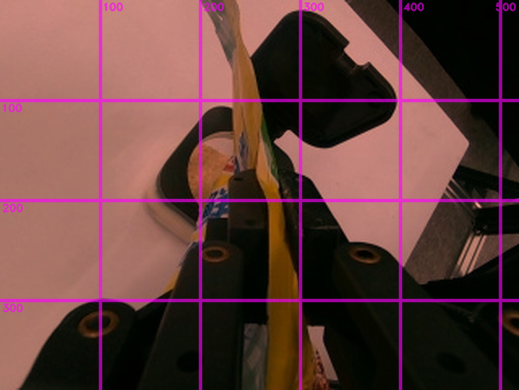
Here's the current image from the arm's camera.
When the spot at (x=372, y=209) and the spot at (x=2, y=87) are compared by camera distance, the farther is the spot at (x=372, y=209).
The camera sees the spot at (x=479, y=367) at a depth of 5 centimetres.
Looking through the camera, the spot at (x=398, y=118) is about 40 centimetres away.
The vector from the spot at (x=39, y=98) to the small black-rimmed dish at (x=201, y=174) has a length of 14 centimetres.
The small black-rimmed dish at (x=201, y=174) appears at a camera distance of 22 centimetres.
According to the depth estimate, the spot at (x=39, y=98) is 25 centimetres from the camera.
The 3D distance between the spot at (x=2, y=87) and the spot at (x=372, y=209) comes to 34 centimetres.
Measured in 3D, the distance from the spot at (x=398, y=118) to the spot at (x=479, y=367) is 39 centimetres.
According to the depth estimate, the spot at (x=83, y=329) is 5 centimetres from the camera.
